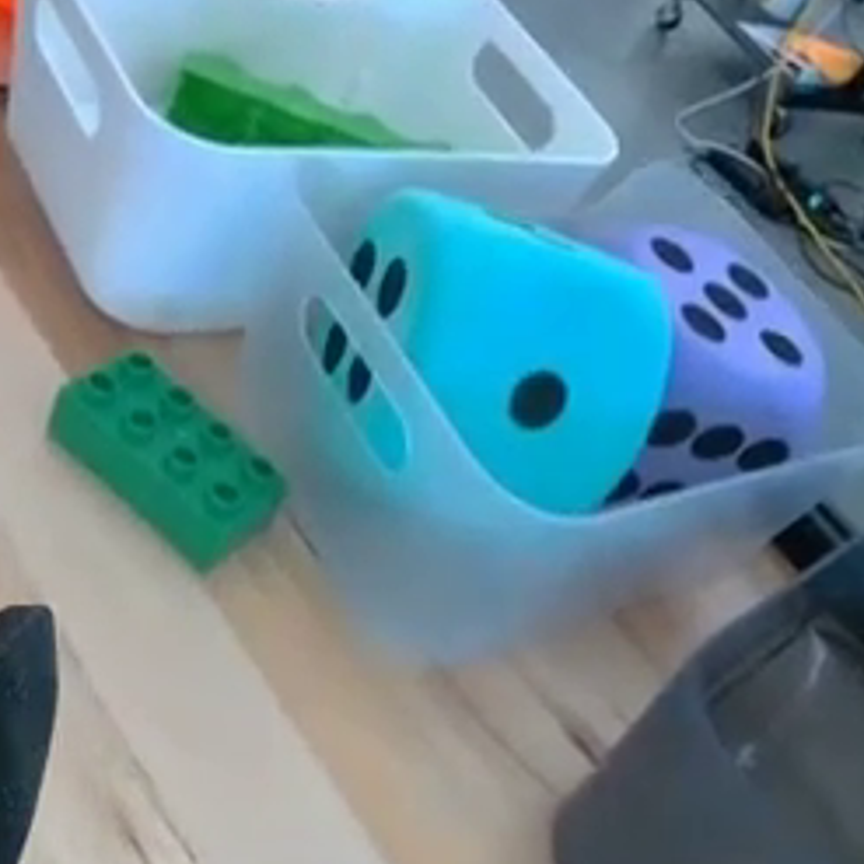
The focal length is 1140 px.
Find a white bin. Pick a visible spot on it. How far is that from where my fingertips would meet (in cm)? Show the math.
Where the fingertips would meet: pixel (479, 659), depth ≈ 10.9 cm
White bin: pixel (162, 197), depth ≈ 33.1 cm
Forward = object depth - fingertip depth = 33.1 - 10.9 = 22.2 cm
Right of the fingertips ≈ -7.0 cm
Down from the fingertips ≈ -9.6 cm
Distance = √(forward² + right² + down²) = √(22.2² + (-7.0)² + (-9.6)²) = 25.2 cm
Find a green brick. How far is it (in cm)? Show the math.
Pixel: (145, 438)
Edge pixels: (82, 379), (254, 533)
Size in pixels = √((254 - 82)² + (533 - 379)²) = 231 px
Real size ≈ 6.5 cm
Depth = focal length · real size / size in pixels = 1140 · 6.5 / 231 = 32.1 cm
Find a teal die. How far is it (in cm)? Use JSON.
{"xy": [526, 320], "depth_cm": 29.9}
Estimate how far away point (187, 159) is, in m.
0.318
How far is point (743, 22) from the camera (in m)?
3.172
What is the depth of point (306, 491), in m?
0.341
